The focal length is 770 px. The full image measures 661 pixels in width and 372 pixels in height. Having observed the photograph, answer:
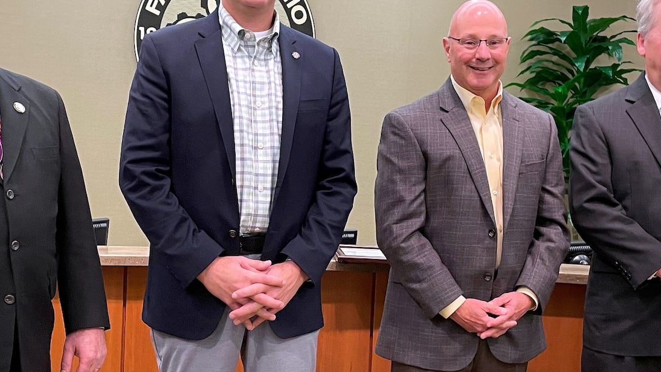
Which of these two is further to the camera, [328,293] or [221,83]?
[328,293]

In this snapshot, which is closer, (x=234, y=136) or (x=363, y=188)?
(x=234, y=136)

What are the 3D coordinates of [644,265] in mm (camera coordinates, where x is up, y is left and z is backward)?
(-234, -926, -2318)

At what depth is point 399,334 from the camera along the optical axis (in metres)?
2.27

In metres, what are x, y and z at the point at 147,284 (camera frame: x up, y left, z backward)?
(-0.26, 0.48, -2.01)

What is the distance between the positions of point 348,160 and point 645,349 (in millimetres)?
1092

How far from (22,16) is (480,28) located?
3072mm

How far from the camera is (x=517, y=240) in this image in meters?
2.25

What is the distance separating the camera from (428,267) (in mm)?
2179

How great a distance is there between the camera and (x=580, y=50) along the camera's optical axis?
15.7ft

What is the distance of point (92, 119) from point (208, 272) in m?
2.91

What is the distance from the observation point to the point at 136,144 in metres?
1.91

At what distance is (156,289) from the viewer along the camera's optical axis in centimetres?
197

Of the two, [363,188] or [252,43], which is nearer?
[252,43]

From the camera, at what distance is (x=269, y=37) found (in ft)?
6.65

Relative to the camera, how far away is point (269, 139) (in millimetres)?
1966

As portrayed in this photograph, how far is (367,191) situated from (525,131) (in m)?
2.58

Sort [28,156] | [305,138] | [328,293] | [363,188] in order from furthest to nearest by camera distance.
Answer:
1. [363,188]
2. [328,293]
3. [305,138]
4. [28,156]

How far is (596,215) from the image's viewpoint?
2.38m

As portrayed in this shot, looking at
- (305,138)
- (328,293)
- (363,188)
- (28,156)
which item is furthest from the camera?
(363,188)

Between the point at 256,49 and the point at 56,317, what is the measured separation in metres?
1.21

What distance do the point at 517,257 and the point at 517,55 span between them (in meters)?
3.06

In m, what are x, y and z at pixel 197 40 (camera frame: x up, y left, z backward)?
(0.38, 0.35, -1.98)
